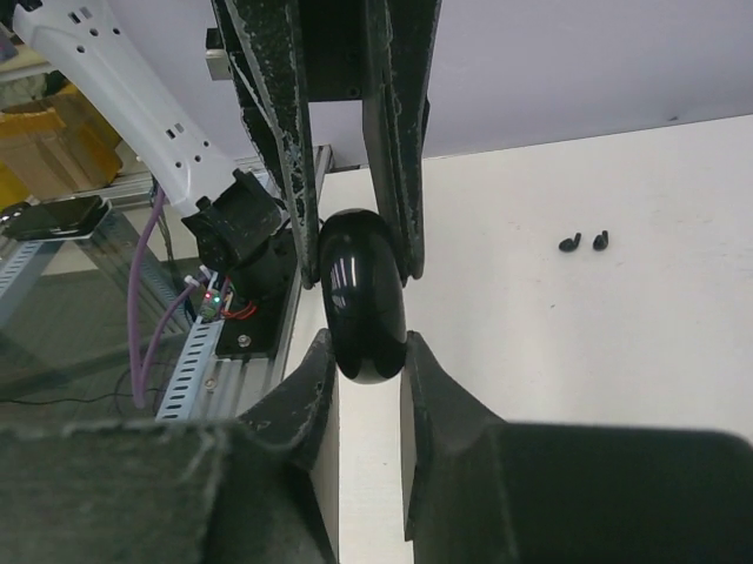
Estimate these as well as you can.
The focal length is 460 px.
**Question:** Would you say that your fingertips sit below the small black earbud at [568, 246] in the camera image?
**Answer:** yes

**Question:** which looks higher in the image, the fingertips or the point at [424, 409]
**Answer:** the fingertips

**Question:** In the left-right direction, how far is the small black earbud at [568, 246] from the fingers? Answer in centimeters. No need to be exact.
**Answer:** right 21 cm

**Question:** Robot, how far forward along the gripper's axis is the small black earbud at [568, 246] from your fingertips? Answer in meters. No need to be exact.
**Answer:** 0.26 m

